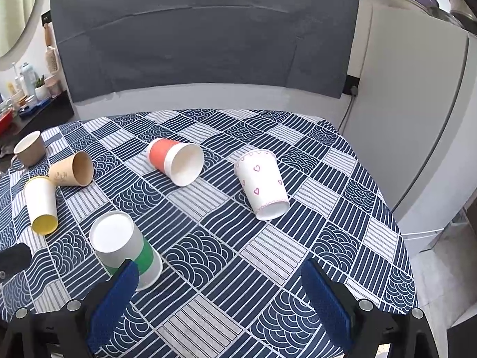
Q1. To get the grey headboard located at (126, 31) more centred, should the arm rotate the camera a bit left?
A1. yes

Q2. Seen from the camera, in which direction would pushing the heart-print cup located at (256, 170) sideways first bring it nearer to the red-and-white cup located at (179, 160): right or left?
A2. left

